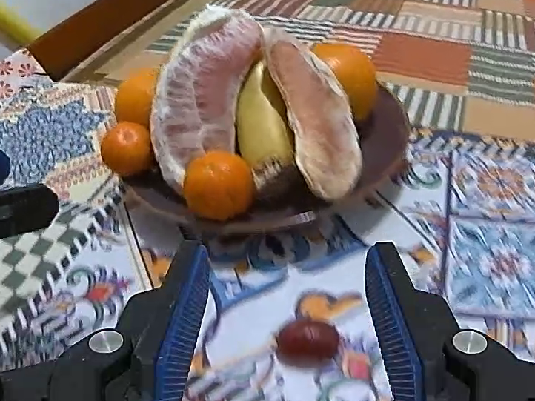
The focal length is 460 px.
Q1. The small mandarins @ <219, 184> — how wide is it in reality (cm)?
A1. Approx. 3.7cm

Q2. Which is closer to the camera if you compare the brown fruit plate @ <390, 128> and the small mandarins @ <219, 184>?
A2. The small mandarins

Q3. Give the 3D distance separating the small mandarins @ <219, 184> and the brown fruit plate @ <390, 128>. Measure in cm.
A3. Approx. 12.7cm

